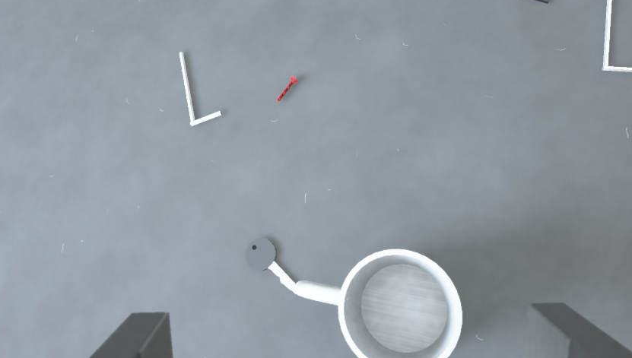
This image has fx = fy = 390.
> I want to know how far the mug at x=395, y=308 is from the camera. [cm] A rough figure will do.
28
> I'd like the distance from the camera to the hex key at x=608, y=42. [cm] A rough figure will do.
30
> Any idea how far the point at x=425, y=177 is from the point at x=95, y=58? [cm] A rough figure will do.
38
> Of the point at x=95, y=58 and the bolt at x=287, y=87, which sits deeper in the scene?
point at x=95, y=58
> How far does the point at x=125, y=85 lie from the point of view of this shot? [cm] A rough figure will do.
41
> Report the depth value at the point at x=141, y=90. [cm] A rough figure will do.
41
